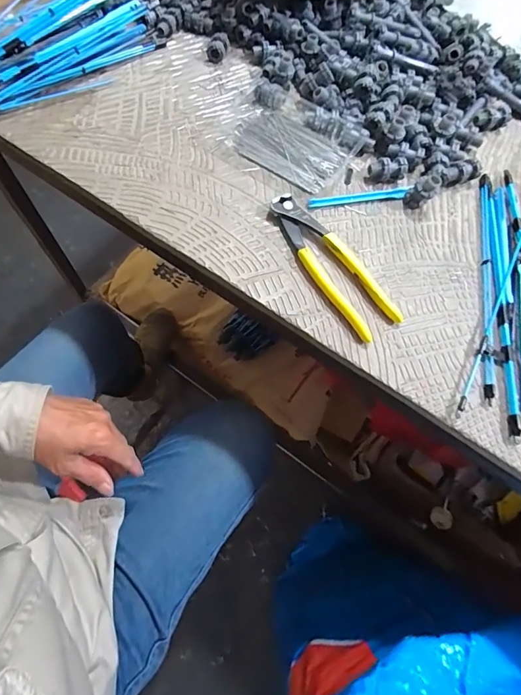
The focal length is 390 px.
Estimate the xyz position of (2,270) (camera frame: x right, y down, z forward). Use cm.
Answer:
(-77.8, -23.8, 110.0)

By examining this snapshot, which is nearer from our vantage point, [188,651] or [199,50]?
[199,50]

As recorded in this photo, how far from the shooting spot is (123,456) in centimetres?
38.6

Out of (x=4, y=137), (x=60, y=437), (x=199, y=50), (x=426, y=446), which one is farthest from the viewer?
(x=426, y=446)

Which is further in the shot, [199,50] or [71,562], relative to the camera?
[199,50]

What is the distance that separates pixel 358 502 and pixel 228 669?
0.429 metres

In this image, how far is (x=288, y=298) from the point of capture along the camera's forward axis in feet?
1.211

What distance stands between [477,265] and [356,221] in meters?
0.126

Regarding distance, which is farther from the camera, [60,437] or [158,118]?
[158,118]

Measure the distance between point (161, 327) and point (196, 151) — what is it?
23.28 inches

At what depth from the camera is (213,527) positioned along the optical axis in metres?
0.491

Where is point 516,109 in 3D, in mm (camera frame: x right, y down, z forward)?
(311, -298, 481)

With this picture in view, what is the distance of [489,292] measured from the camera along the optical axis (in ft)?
1.295

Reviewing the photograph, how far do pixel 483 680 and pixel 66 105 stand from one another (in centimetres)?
74.8

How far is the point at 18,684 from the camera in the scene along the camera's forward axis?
20.3 centimetres

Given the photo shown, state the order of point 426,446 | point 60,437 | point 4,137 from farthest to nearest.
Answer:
point 426,446 → point 4,137 → point 60,437

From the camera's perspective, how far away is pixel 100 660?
0.368 meters

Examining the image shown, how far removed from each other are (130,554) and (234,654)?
24.37 inches

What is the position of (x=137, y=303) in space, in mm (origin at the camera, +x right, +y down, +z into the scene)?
(-318, -120, 973)

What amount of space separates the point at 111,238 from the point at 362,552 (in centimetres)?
103.5

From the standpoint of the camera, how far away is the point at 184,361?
97.7 cm

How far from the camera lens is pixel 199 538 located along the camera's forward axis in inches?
18.97

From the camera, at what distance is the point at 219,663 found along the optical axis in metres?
0.899
